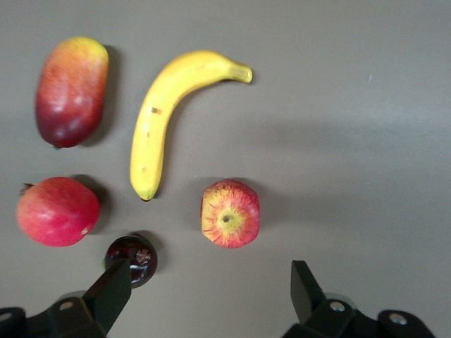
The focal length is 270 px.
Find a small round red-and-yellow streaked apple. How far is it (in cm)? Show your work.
Pixel: (230, 204)
Edge pixels: (230, 179), (230, 247)
Size in pixels = 247 - 179 = 68 px
True size: about 7.2 cm
Distance = focal length * true size / size in pixels = 270 * 7.2 / 68 = 28.6 cm
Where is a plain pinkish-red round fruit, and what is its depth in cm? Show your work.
Pixel: (58, 210)
Edge pixels: (40, 242), (74, 180)
Size in pixels = sqrt((74 - 40)^2 + (242 - 180)^2) = 71 px
True size: about 7.5 cm
Distance = focal length * true size / size in pixels = 270 * 7.5 / 71 = 28.5 cm
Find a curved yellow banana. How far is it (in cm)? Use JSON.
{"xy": [196, 70], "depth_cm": 28.4}
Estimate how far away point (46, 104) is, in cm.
27.4
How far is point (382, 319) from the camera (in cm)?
9.6
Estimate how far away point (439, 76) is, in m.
0.306
